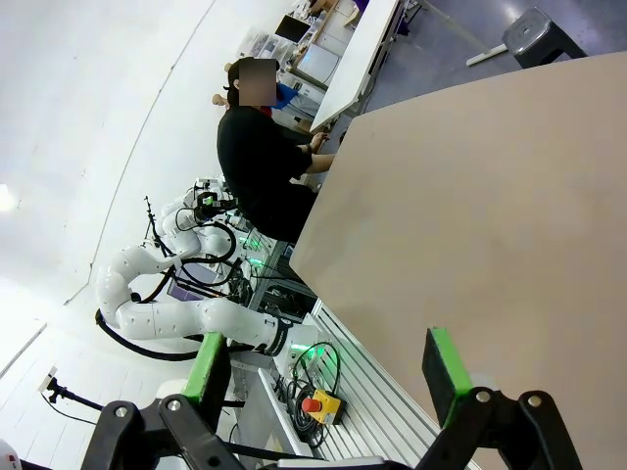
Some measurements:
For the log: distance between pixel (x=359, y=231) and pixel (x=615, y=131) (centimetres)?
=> 63.7
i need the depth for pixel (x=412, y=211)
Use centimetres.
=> 70.5
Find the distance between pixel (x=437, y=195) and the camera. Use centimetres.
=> 64.4
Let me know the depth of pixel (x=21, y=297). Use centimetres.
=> 330.5
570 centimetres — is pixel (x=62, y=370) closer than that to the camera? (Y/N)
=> Y
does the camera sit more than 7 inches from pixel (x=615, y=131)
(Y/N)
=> Y
